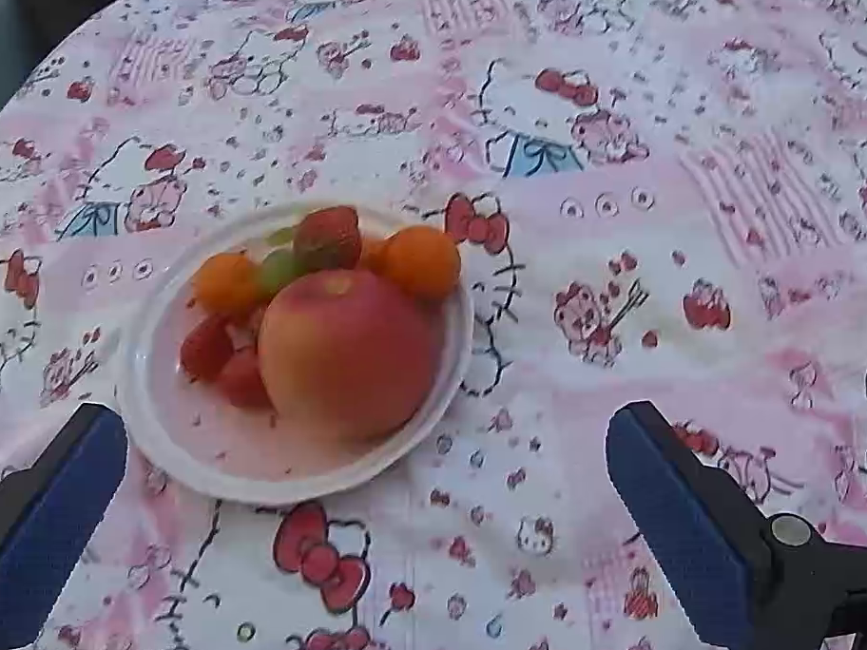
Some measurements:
What's the minimum gripper opening that fits around the red apple in mm?

The breadth of the red apple is about 82 millimetres.

nearer the camera? the strawberry at 206,349 or the red apple

Of the red apple and the strawberry at 206,349, the one nearer the lens is the red apple.

